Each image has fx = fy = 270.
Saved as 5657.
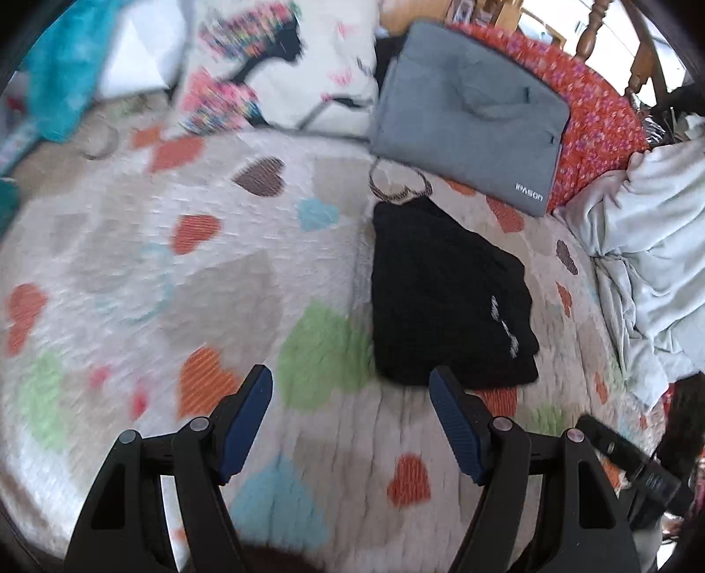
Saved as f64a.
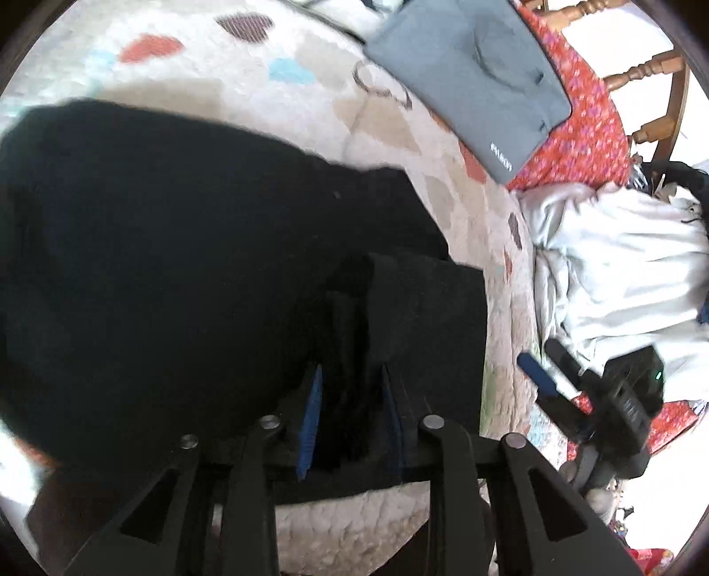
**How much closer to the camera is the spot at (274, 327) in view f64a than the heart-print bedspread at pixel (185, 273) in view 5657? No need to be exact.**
113 mm

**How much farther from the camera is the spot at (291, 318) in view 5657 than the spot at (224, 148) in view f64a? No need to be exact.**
124 mm

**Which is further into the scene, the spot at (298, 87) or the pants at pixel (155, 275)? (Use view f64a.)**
the spot at (298, 87)

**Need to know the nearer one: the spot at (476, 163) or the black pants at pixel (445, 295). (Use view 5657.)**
the black pants at pixel (445, 295)

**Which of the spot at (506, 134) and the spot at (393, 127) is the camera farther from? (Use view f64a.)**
the spot at (506, 134)

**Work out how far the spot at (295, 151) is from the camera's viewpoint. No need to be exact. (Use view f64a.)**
about 144 mm

